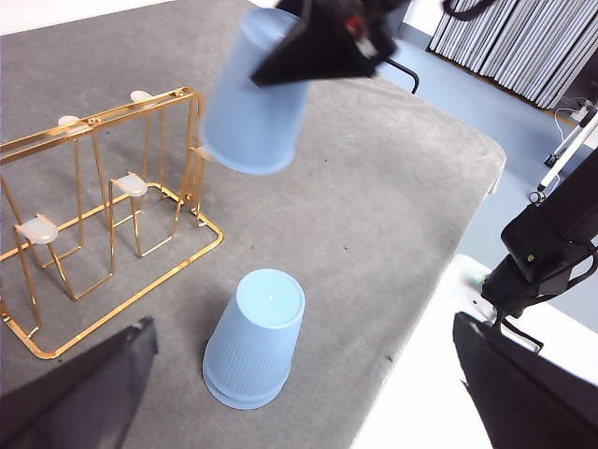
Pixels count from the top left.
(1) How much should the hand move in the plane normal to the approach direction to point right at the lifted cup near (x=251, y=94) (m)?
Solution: 0.040 metres left / 0.051 metres up
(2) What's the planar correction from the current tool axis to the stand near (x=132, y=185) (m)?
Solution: 0.147 metres left / 0.023 metres down
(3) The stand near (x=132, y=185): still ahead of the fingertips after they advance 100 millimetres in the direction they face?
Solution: yes
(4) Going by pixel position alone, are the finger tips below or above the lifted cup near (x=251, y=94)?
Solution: below
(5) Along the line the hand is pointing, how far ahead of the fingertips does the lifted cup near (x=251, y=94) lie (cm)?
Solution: 21.4 centimetres
